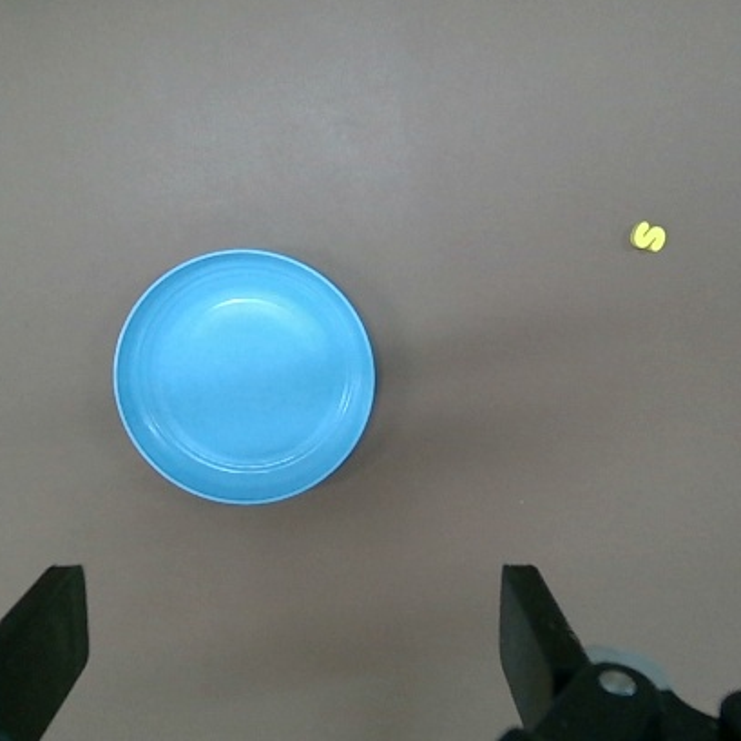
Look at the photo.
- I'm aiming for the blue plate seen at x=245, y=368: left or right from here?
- I'm going with left.
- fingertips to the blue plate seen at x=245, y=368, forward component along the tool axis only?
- 38.5 cm along the approach axis.
